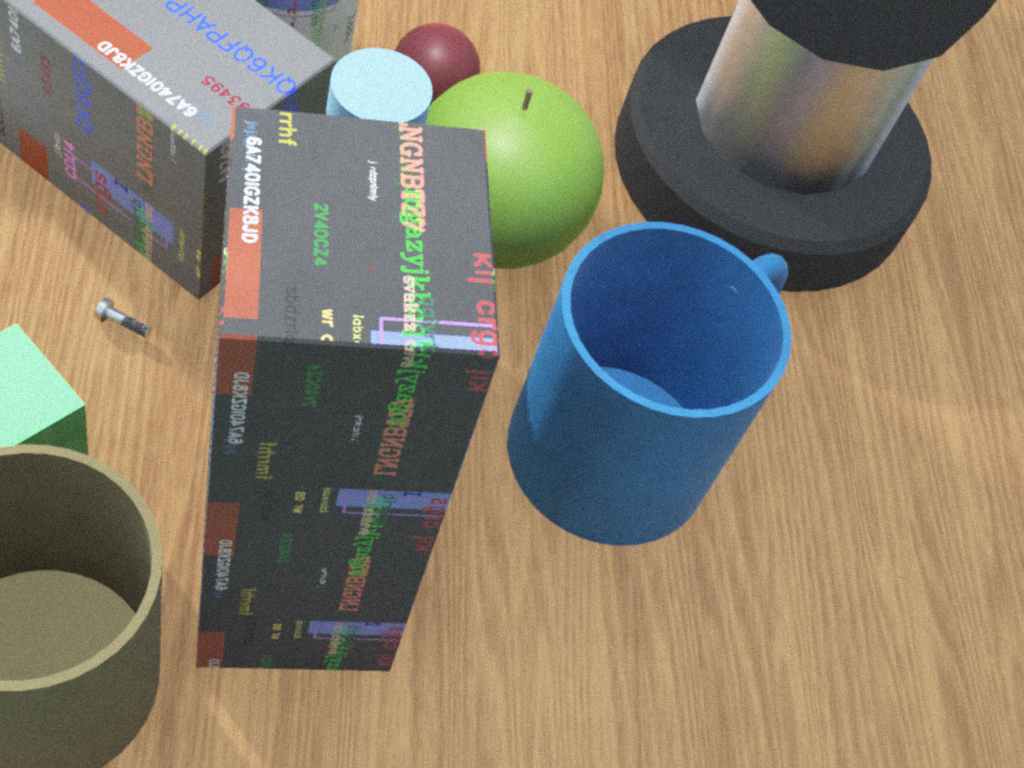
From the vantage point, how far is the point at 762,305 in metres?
0.542

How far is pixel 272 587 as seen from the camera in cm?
46.6

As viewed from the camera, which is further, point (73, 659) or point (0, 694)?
point (73, 659)

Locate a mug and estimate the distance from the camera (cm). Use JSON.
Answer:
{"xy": [663, 348], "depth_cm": 59.9}

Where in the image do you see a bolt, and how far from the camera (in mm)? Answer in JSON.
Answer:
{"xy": [120, 317], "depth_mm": 579}

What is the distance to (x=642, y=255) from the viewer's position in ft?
1.817

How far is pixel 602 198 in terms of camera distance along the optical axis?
67.2 cm

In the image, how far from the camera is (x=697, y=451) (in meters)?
0.521

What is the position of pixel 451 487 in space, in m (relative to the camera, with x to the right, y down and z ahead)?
(-0.017, 0.029, 0.419)

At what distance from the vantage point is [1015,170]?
73.7 cm

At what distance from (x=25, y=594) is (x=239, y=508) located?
135 mm

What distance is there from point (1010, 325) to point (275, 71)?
1.148ft

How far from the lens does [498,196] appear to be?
22.91 inches

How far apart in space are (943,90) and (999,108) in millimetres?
30

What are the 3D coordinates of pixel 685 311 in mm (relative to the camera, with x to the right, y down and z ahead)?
(67, -28, 577)

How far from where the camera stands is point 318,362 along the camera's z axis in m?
0.362

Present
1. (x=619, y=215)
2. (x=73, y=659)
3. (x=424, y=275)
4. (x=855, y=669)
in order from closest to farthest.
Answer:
(x=424, y=275), (x=73, y=659), (x=855, y=669), (x=619, y=215)

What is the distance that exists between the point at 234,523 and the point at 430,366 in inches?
3.82

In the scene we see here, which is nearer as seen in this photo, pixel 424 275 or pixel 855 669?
pixel 424 275
